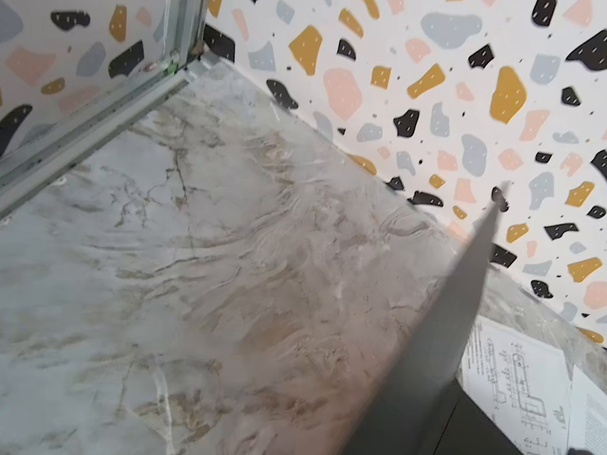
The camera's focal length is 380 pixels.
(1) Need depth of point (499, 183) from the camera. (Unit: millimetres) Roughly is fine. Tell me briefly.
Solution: I'd estimate 491 millimetres.
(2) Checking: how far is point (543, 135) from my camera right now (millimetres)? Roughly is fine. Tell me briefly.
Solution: 427 millimetres.
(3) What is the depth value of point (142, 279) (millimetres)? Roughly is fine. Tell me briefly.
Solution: Maybe 345 millimetres.
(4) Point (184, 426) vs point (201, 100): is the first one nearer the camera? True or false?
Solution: True
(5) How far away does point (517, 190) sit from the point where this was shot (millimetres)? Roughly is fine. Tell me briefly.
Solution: Looks like 484 millimetres.
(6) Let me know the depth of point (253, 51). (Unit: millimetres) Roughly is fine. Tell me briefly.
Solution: Maybe 532 millimetres.
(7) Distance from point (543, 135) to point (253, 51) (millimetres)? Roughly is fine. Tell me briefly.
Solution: I get 386 millimetres.
